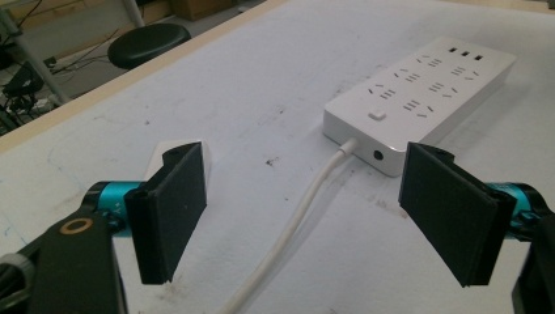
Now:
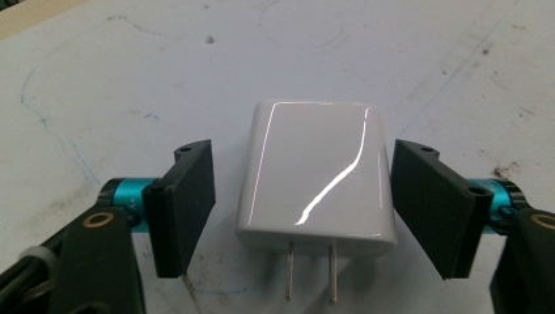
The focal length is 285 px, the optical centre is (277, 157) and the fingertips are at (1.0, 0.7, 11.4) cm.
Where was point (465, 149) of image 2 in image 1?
[257, 155]
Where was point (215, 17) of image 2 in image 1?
[151, 112]
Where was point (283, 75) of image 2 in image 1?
[180, 135]
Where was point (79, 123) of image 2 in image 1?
[78, 167]
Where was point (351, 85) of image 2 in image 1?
[212, 135]
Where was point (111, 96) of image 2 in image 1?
[95, 153]
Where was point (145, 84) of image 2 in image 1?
[112, 146]
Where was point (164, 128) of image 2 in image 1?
[121, 165]
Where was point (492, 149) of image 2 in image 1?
[269, 153]
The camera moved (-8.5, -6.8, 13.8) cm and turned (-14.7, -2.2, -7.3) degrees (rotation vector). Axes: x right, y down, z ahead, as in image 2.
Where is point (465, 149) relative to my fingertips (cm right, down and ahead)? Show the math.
Match in image 1: (257, 155)
Lens distortion: small
With the camera's turn undone = (257, 155) rotated by (14.7, 2.2, 7.3) degrees = (273, 78)
Disparity in x = 273 - 465 = -192 px
Pixels from centre = 273 - 277 = -4 px
Depth = (focal length * move right - pixels from centre * move ahead) / disparity = (285 * (-8.5) - (-4) * 13.8) / (-192) = (-2422.5 - (-55.2)) / (-192) = -2367.3 / (-192) = 12.3 cm
Right of the camera = (x - centre x) * depth / focal length = (465 - 277) * 12.3 / 285 = 8.1 cm
Down from the camera = (y - centre y) * depth / focal length = (149 - 157) * 12.3 / 285 = -0.3 cm
From the fingertips = (right, down, depth) - fingertips = (8.1, -0.3, 12.3) - (1.0, 0.7, 11.4) = (7.1, -1.0, 0.9) cm
Is that point where the fingertips would close? no
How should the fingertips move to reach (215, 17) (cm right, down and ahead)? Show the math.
Match in image 1: (151, 112)
Lens distortion: small
With the camera's turn undone = (151, 112) rotated by (14.7, 2.2, 7.3) degrees = (166, 17)
Disparity in x = 166 - 215 = -49 px
Pixels from centre = 166 - 277 = -111 px
Depth = (focal length * move right - pixels from centre * move ahead) / disparity = (285 * (-8.5) - (-111) * 13.8) / (-49) = (-2422.5 - (-1531.8)) / (-49) = -890.7 / (-49) = 18.2 cm
Right of the camera = (x - centre x) * depth / focal length = (215 - 277) * 18.2 / 285 = -4.0 cm
Down from the camera = (y - centre y) * depth / focal length = (17 - 157) * 18.2 / 285 = -8.9 cm
From the fingertips = (right, down, depth) - fingertips = (-4.0, -8.9, 18.2) - (1.0, 0.7, 11.4) = (-5.0, -9.6, 6.8) cm
Is that point where the fingertips would close? no
